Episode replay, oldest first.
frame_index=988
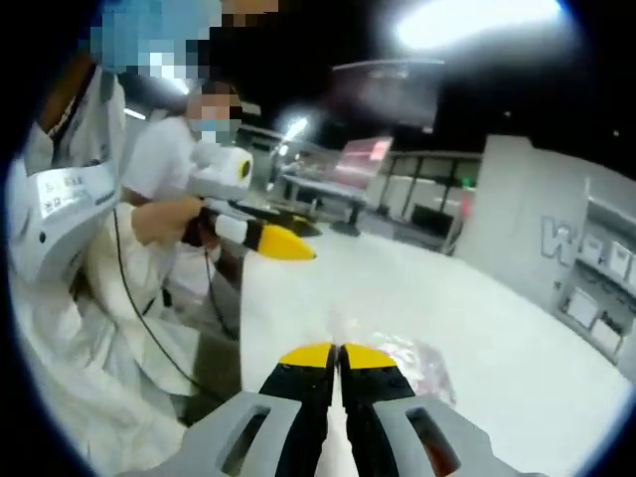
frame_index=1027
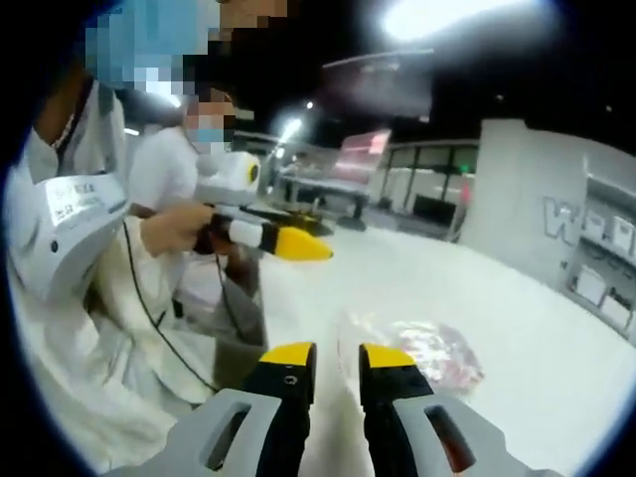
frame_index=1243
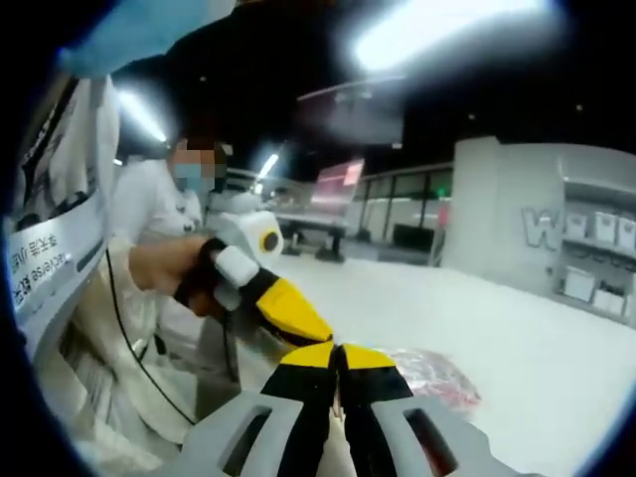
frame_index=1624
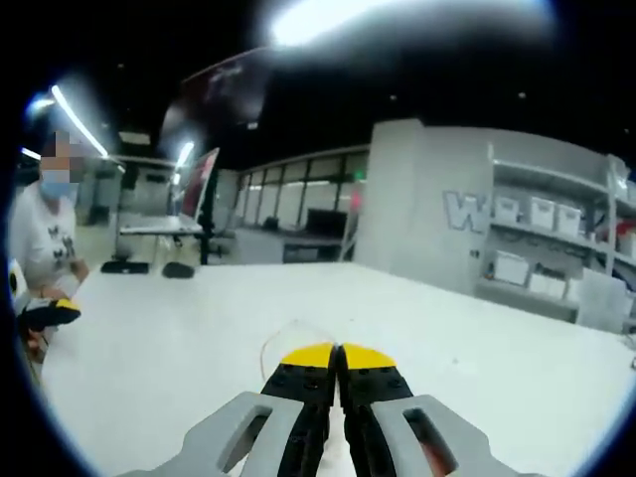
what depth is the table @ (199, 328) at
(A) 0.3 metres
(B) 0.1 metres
(A) 0.3 metres
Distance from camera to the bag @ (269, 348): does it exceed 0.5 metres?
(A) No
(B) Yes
(A) No
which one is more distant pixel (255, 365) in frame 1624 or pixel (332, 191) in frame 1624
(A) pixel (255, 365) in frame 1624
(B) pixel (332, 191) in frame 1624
(B) pixel (332, 191) in frame 1624
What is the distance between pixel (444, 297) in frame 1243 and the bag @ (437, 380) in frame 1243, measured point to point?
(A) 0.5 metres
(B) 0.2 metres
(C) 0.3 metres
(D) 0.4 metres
(D) 0.4 metres
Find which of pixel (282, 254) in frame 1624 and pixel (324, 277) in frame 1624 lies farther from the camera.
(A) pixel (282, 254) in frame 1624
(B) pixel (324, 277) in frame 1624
(A) pixel (282, 254) in frame 1624
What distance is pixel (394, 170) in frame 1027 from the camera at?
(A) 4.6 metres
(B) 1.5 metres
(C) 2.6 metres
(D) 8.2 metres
(A) 4.6 metres
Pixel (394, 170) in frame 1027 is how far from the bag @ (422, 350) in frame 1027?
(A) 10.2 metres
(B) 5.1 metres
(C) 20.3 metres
(B) 5.1 metres
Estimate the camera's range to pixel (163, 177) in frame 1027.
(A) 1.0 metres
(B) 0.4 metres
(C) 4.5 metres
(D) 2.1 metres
(B) 0.4 metres
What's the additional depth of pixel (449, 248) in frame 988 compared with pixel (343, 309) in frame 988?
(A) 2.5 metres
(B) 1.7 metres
(A) 2.5 metres
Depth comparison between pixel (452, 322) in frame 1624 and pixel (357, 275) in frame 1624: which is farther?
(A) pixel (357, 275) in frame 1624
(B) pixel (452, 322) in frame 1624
(A) pixel (357, 275) in frame 1624
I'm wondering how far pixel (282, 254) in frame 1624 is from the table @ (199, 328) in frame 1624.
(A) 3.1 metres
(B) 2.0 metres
(B) 2.0 metres
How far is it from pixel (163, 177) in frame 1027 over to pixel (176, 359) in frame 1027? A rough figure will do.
0.5 metres
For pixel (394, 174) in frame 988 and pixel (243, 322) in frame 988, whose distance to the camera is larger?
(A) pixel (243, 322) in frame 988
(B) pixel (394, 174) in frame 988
(B) pixel (394, 174) in frame 988
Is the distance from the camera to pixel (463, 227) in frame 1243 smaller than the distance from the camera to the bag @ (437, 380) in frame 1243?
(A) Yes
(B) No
(B) No
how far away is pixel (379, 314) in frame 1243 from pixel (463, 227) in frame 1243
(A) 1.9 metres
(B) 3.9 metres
(B) 3.9 metres
